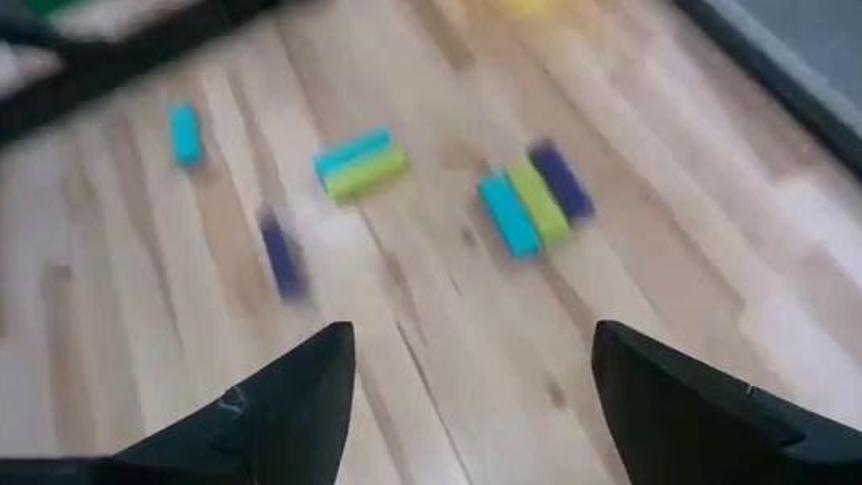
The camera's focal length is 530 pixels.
[request] With pixel x increasing to the right, is the image centre's x minus the purple block at pixel x=574, y=200's x-coordinate negative or positive?
[reply] negative
[request] Where would the purple block at pixel x=574, y=200 land, bottom or top, once the image is given a quarter-turn clockwise?
[reply] bottom
